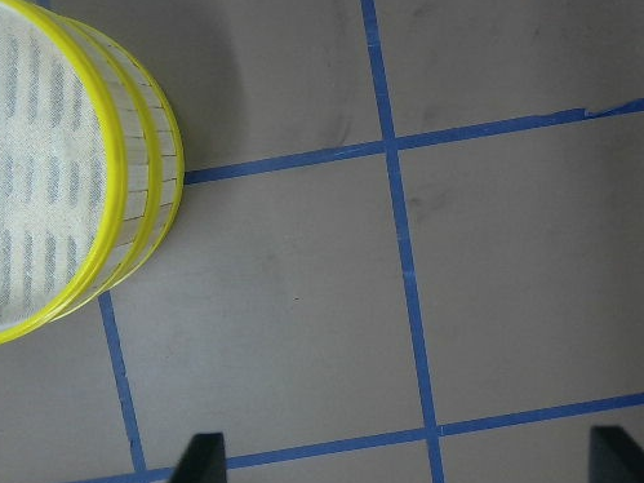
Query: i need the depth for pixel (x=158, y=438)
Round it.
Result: 51 cm
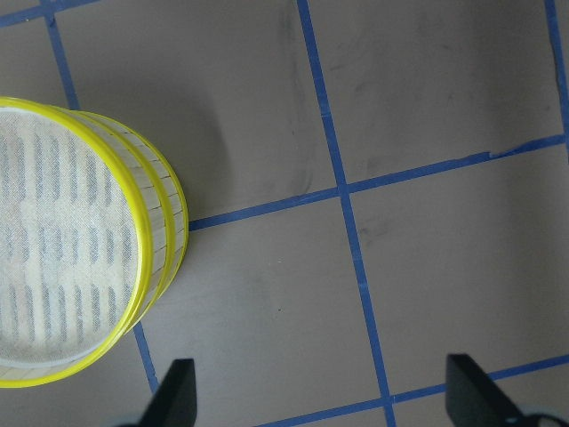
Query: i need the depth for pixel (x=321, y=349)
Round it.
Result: 44 cm
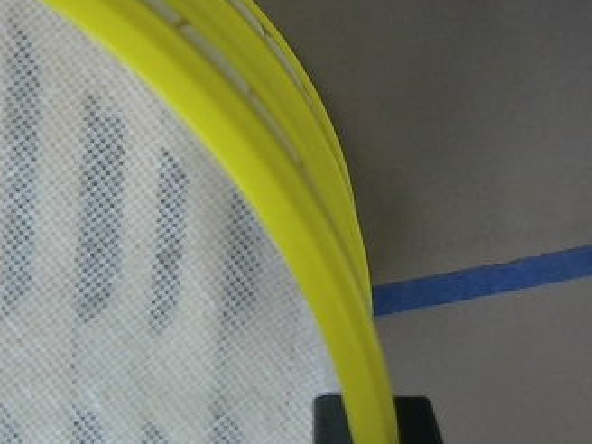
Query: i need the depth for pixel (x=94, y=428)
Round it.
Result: 17 cm
